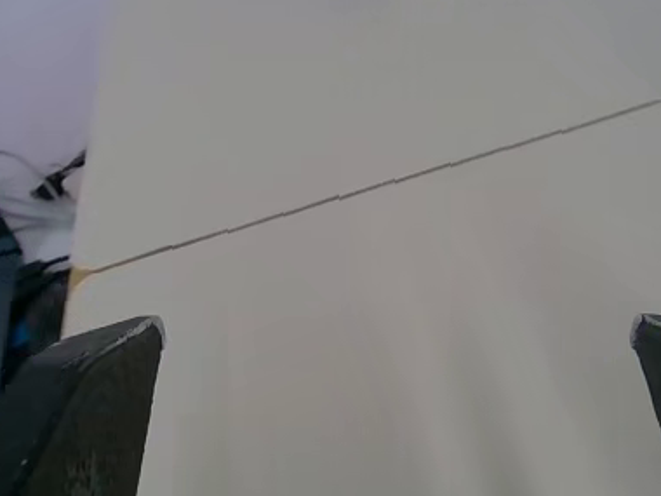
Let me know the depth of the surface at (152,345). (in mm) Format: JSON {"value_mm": 96}
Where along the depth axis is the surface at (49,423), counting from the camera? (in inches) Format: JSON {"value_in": 2.6}
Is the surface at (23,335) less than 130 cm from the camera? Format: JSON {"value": true}
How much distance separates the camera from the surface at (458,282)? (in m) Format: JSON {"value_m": 0.258}
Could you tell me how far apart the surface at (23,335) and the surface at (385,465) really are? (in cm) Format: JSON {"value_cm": 43.5}
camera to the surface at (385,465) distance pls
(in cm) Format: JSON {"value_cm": 21.5}
